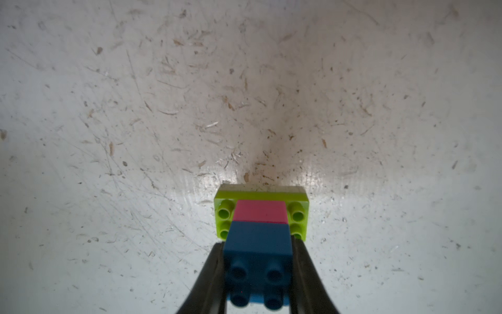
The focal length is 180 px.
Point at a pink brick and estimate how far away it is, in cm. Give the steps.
Position in the image: (251, 211)
Edges: (234, 209), (287, 212)
Size in the image = √((287 - 234)² + (212 - 209)²) = 53 px
Actual size ≈ 2.9 cm
Depth = focal length · actual size / size in the image = 180 · 2.9 / 53 = 9.8 cm
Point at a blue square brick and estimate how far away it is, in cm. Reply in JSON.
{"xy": [257, 249], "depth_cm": 7.5}
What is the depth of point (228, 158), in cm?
12.1
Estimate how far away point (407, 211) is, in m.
0.128
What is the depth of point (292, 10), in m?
0.096
